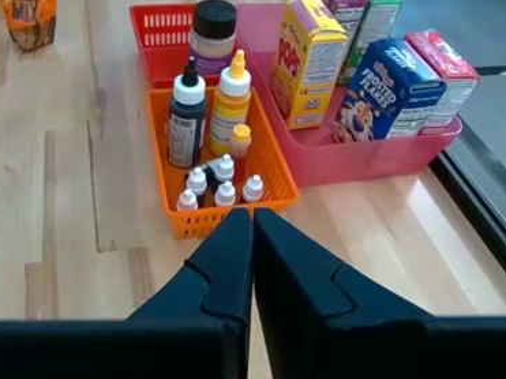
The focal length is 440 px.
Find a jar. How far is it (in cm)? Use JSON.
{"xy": [213, 29], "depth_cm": 43.9}
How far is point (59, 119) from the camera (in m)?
0.48
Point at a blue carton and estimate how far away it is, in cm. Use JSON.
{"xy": [394, 92], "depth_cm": 39.4}
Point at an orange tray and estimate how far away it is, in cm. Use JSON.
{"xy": [195, 224], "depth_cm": 37.2}
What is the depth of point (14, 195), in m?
0.41
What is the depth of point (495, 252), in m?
0.42
